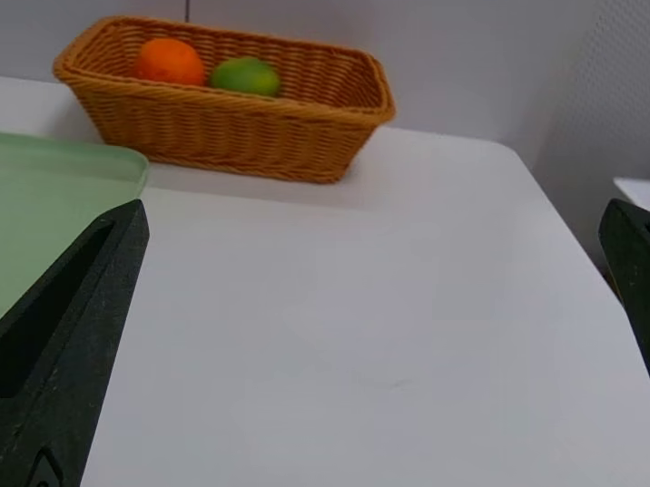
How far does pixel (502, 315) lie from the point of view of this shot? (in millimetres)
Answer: 440 mm
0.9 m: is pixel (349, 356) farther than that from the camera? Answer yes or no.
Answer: No
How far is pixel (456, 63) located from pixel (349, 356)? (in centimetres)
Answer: 41.7 cm
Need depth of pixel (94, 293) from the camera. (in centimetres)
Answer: 9.0 cm
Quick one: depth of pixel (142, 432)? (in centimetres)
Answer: 31.0 cm
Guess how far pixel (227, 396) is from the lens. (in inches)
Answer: 13.3 in
